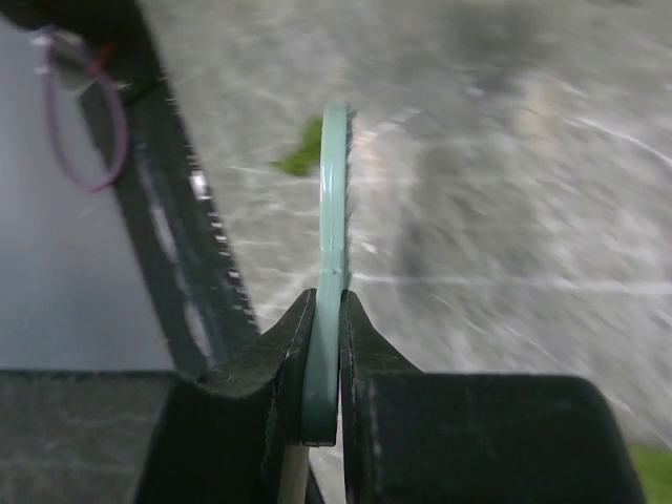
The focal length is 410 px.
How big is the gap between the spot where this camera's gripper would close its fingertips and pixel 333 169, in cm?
5.2

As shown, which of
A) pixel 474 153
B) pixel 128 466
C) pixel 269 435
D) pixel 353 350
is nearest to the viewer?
pixel 128 466

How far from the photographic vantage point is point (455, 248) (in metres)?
0.316

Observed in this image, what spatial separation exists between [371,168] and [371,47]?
0.096m

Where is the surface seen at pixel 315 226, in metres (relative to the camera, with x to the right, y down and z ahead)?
(-0.025, -0.021, 0.362)

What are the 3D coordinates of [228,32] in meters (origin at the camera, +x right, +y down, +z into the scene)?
(-0.108, -0.204, 0.384)

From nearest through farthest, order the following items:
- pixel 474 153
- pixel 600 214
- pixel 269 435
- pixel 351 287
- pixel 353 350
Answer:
pixel 269 435 → pixel 353 350 → pixel 600 214 → pixel 474 153 → pixel 351 287

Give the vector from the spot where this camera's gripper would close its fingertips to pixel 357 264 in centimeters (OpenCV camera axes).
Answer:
(1.7, -0.6, 19.9)

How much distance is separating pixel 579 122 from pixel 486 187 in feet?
0.237

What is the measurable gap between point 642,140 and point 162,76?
423 mm

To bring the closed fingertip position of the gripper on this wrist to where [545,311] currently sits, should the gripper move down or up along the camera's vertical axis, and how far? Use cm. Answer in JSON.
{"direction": "down", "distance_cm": 2.5}

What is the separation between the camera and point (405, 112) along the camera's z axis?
32.3cm

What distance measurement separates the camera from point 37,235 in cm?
51.6

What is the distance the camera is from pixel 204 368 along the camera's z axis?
42.1 cm

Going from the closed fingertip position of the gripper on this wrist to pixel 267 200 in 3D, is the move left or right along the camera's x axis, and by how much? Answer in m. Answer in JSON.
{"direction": "left", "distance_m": 0.065}

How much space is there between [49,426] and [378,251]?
1.033 ft

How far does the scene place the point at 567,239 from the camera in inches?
11.20

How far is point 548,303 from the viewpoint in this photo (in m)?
0.292

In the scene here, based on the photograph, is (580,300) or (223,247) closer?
(580,300)

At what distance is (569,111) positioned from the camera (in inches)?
10.96

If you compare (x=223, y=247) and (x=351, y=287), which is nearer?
(x=351, y=287)

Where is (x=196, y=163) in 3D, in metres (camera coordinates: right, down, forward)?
(-0.146, -0.086, 0.409)

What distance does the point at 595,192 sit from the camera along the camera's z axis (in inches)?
10.85

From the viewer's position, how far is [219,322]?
0.409m

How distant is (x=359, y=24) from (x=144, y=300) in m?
0.350

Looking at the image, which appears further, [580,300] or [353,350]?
[580,300]

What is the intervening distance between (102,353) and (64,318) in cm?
7.5
